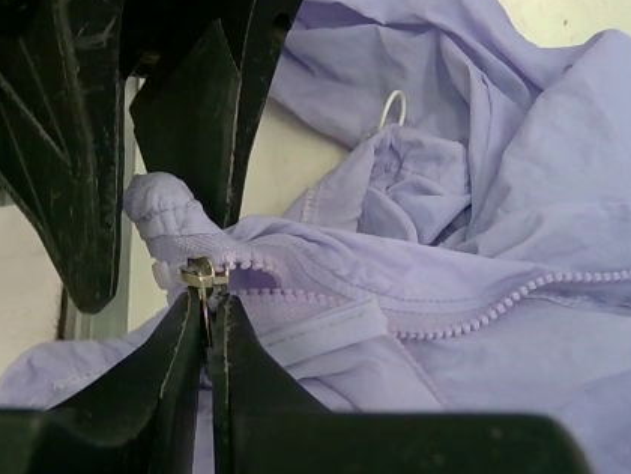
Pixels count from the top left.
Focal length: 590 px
Along the tool's pointing axis, how far past the tip is the zipper teeth at 624,276? Give it in centimetres. Reply in plain English.
Estimated 4.5 cm.
Is the zipper teeth at 624,276 right of the gripper or left of it? Reply in plain English.
Right!
